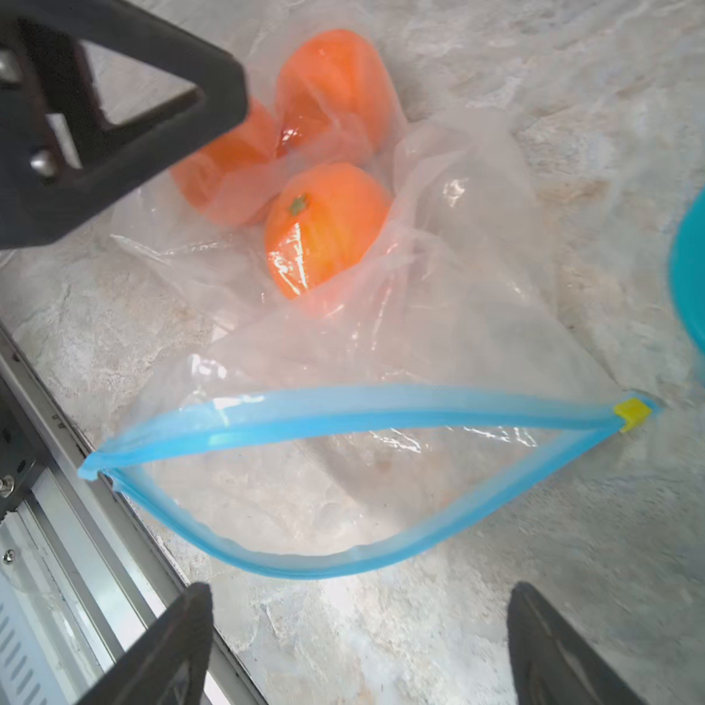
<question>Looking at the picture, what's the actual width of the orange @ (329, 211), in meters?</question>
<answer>approx. 0.075 meters</answer>
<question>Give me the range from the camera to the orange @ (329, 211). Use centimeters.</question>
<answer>approx. 21.1 centimeters</answer>
